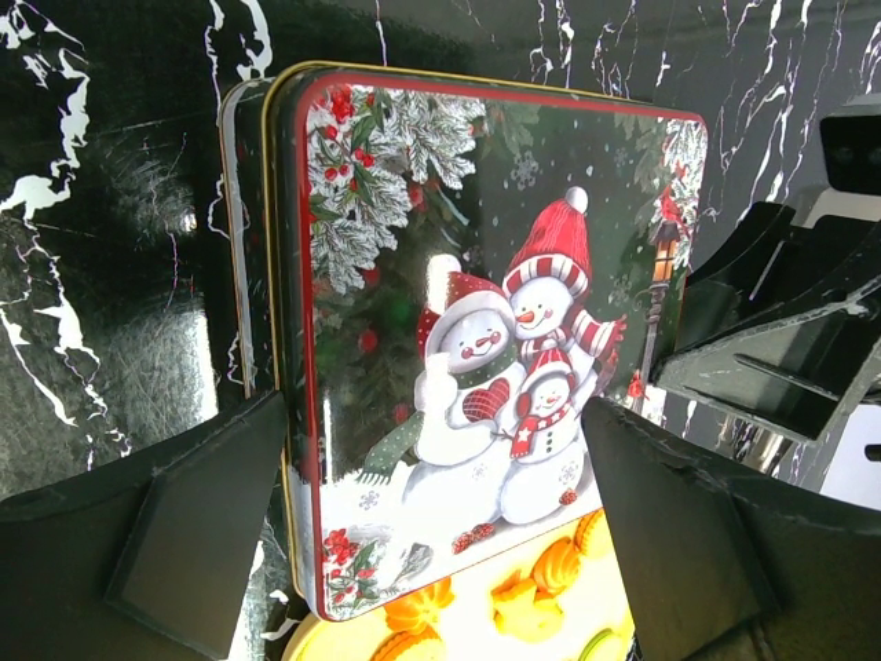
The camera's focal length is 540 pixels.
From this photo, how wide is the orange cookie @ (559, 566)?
3.4 centimeters
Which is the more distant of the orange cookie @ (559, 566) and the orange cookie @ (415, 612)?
The orange cookie @ (559, 566)
